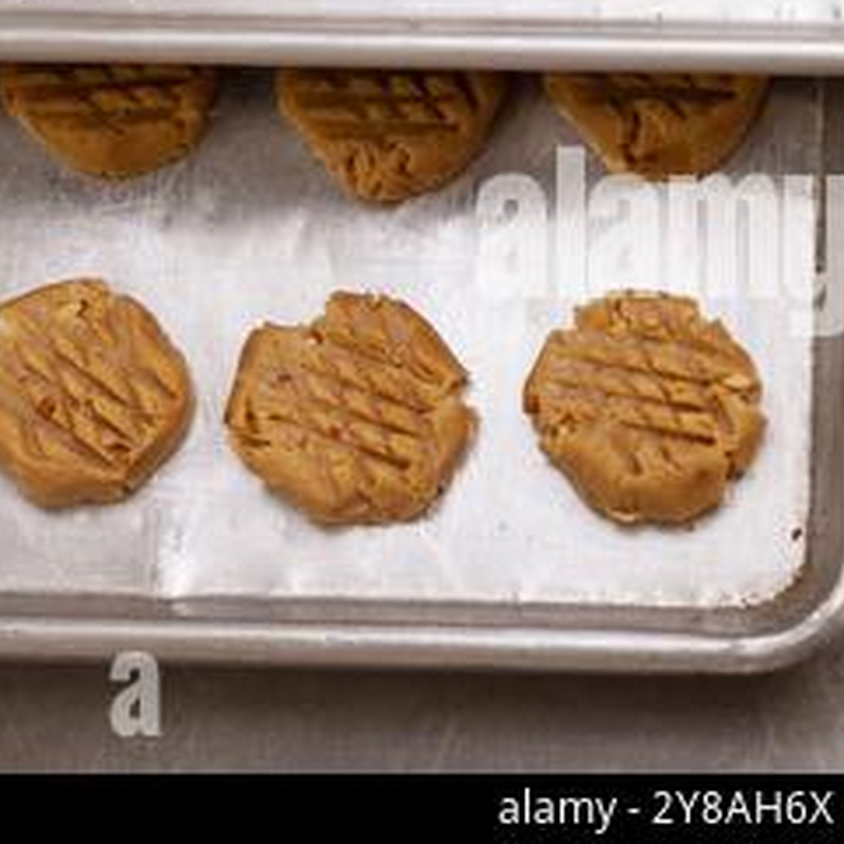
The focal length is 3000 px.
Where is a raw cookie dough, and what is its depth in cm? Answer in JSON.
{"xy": [351, 411], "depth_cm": 91.5}
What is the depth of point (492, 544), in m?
0.92
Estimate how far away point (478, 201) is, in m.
0.94
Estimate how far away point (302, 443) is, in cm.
91.2
